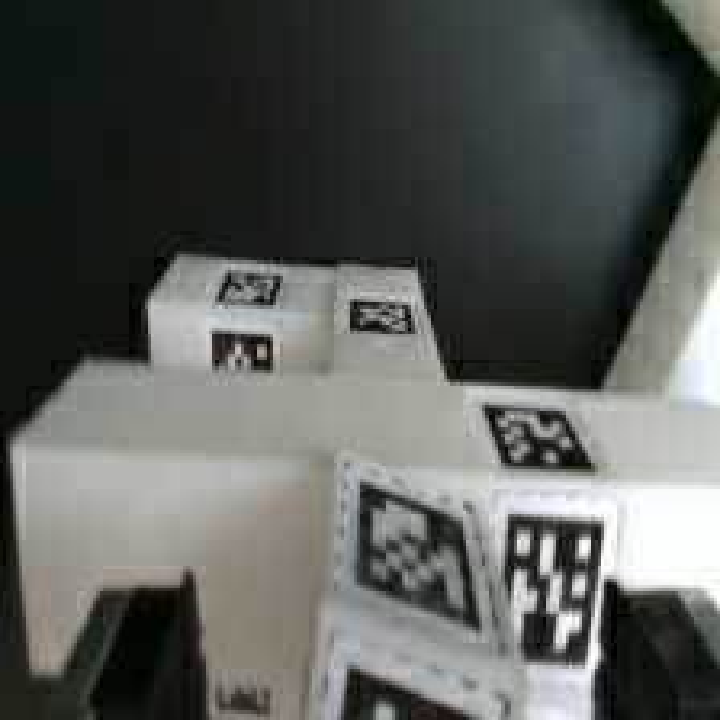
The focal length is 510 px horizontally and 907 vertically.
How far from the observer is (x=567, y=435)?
117mm

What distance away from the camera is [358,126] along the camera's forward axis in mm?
183

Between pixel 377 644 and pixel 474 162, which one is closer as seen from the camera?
pixel 377 644

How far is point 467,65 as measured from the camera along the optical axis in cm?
18.0

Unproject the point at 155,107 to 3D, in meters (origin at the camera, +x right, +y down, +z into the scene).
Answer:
(-0.075, -0.049, 0.182)

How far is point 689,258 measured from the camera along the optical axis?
17.8 cm

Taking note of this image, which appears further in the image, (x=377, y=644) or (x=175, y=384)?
(x=175, y=384)

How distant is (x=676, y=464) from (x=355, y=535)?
0.075 m

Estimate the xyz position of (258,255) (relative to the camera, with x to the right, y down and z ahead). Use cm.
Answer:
(-4.0, -2.1, 19.1)

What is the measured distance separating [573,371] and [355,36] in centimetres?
11.0

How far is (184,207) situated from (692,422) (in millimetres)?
165

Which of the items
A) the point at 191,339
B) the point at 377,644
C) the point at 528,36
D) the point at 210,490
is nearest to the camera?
the point at 377,644

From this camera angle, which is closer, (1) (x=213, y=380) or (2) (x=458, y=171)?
(1) (x=213, y=380)

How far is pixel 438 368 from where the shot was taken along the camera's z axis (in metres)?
0.141

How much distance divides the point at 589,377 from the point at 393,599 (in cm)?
14.8

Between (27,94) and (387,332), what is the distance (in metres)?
0.138

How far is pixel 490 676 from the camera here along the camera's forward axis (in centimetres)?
7.5

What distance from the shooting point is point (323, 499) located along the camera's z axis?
4.12 inches

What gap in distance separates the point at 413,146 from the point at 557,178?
5.4 cm

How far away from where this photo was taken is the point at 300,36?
0.178 meters

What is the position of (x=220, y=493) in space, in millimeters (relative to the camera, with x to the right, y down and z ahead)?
(-30, 16, 104)

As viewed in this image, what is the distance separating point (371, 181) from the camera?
187mm

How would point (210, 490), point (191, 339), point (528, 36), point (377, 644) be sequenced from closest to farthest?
point (377, 644)
point (210, 490)
point (191, 339)
point (528, 36)
